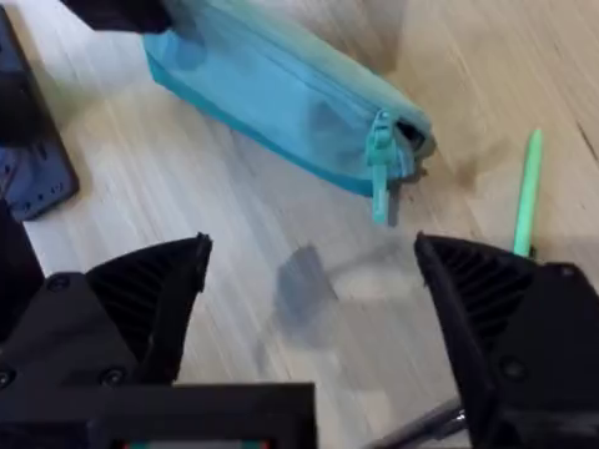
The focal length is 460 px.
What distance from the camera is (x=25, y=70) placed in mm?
421

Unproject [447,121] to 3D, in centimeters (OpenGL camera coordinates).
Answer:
(11.1, 7.7, -33.8)

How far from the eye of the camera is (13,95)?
0.40 meters

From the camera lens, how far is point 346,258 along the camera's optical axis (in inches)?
14.00

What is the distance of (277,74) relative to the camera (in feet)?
0.90

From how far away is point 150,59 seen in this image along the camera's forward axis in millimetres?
356

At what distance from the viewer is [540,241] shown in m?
0.32

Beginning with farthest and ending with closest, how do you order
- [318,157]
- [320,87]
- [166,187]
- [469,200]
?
[166,187]
[469,200]
[318,157]
[320,87]

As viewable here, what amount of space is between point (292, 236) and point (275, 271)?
0.03 meters

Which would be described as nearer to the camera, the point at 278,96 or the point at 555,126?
the point at 278,96

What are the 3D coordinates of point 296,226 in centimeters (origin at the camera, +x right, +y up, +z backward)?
(-0.2, -0.1, -36.6)

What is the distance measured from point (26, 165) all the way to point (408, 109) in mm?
343

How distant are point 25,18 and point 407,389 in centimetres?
47.2

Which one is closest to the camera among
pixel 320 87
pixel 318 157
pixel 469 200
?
pixel 320 87

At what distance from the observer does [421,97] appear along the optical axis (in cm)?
34.3

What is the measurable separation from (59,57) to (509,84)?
1.274ft

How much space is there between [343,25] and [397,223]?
16.2 centimetres

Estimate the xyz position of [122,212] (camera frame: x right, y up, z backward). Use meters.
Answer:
(-0.155, 0.011, -0.404)

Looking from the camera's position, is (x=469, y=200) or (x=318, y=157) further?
(x=469, y=200)

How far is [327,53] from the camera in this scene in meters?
0.28

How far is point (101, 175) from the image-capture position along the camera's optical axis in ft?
1.34

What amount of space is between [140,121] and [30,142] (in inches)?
4.18
